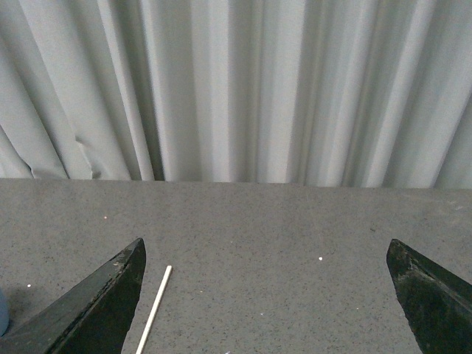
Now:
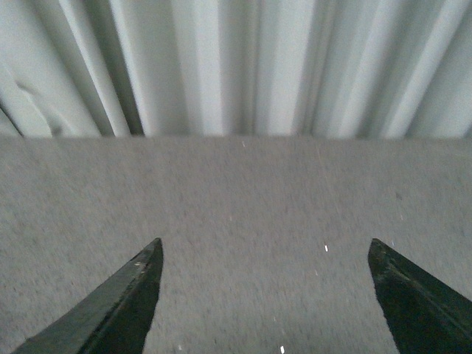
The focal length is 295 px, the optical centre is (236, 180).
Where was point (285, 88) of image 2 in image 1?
[280, 144]
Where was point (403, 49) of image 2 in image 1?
[371, 117]
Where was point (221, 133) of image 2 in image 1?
[228, 180]
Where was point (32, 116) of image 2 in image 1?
[80, 162]
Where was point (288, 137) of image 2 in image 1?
[283, 184]
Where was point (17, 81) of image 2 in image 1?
[76, 135]
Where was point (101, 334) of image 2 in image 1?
on the gripper
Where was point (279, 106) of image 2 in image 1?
[275, 159]
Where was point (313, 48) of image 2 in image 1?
[299, 115]
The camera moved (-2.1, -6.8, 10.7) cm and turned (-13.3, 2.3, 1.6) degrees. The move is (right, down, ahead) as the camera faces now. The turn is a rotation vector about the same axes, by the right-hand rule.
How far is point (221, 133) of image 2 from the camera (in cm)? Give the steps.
In image 1: (228, 180)
Lens distortion: small
Corrected for the turn = (228, 180) rotated by (13.3, -2.3, -1.6) degrees = (215, 111)
Disparity in y = 111 - 133 = -22 px
Pixels from centre = 111 - 180 = -69 px
Depth = (focal length * move down - pixels from centre * move ahead) / disparity = (295 * (-6.8) - (-69) * 10.7) / (-22) = (-2006 - (-738.3)) / (-22) = -1267.7 / (-22) = 57.6 cm
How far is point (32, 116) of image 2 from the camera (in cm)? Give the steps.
In image 1: (80, 162)
Lens distortion: small
Corrected for the turn = (80, 162) rotated by (13.3, -2.3, -1.6) degrees = (56, 95)
Disparity in x = 56 - 32 = 24 px
Pixels from centre = 56 - 236 = -180 px
Depth = (focal length * move right - pixels from centre * move ahead) / disparity = (295 * (-2.1) - (-180) * 10.7) / 24 = (-619.5 - (-1926)) / 24 = 1306.5 / 24 = 54.4 cm
